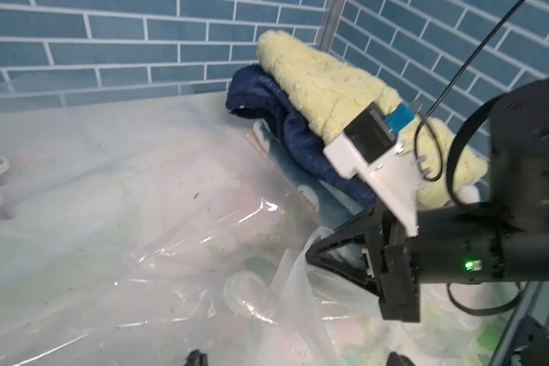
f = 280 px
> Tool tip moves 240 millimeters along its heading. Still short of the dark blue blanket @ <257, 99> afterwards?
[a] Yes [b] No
[a] Yes
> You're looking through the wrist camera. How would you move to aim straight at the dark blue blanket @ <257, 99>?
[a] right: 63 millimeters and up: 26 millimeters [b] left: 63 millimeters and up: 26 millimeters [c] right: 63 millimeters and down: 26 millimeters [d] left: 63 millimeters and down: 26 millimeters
[b] left: 63 millimeters and up: 26 millimeters
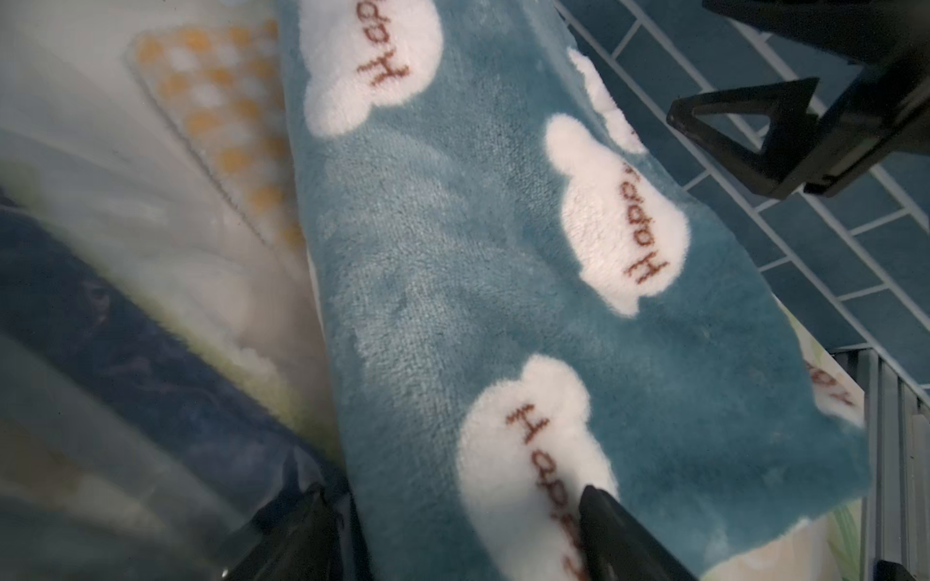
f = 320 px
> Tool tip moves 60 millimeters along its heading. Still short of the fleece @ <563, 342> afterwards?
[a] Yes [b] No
[b] No
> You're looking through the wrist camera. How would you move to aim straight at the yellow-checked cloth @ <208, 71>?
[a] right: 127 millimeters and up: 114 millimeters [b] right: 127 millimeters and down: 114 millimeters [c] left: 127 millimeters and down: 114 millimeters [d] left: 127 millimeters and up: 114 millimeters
[d] left: 127 millimeters and up: 114 millimeters
